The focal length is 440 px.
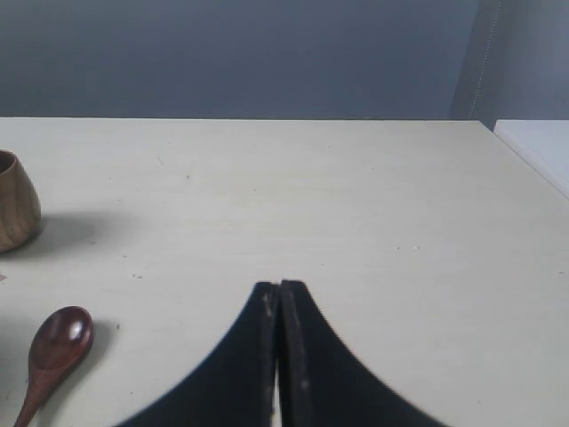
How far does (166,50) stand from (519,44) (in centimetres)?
61.7

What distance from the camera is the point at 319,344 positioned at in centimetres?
8.4

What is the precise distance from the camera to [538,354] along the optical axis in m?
0.329

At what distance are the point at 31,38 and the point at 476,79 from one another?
0.804 m

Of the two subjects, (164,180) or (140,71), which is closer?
(164,180)

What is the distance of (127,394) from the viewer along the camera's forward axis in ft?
0.957

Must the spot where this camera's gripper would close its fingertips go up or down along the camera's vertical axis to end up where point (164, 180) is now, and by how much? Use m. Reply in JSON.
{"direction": "up", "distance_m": 0.050}

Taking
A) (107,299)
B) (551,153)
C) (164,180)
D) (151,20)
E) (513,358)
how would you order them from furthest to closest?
(151,20)
(551,153)
(164,180)
(107,299)
(513,358)

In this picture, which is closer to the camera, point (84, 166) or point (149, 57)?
point (84, 166)

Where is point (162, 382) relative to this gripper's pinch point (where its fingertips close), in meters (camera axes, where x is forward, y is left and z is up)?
(0.180, 0.082, -0.095)

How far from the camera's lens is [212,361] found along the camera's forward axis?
0.078 meters

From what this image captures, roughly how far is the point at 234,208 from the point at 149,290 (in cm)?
13.7

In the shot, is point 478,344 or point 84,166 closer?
point 478,344

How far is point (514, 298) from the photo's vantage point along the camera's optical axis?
0.376m

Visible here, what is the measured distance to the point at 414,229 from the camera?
453mm

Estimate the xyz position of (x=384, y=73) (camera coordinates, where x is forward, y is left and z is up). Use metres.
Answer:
(0.838, -0.193, 0.232)

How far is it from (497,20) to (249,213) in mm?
622

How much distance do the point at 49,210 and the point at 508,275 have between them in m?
0.457

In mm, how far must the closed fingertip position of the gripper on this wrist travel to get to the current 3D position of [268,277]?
270

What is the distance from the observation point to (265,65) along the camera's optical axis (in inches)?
31.86

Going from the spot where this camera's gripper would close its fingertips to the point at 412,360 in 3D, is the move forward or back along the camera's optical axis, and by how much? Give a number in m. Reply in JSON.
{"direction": "forward", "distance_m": 0.201}

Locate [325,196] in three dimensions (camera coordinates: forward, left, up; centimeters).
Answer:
(50.4, -4.9, -0.1)

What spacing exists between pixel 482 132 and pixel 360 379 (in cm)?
66.8

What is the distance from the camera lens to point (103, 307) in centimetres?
35.3

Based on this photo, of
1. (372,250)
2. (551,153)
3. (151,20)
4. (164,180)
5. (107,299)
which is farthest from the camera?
(151,20)

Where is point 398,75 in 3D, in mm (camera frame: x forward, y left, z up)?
(842, -221, 230)

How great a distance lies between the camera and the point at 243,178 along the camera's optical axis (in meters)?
0.530
